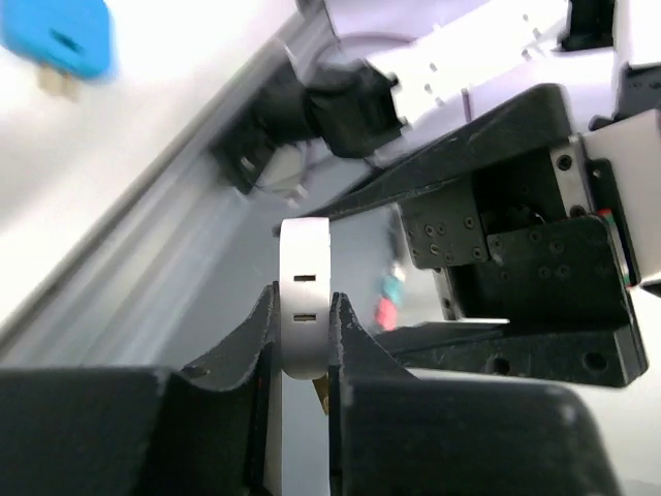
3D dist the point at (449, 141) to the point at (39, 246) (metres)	0.24
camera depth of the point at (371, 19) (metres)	0.62
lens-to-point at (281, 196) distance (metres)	0.50
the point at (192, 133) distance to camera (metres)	0.36
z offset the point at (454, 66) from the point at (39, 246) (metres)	0.14
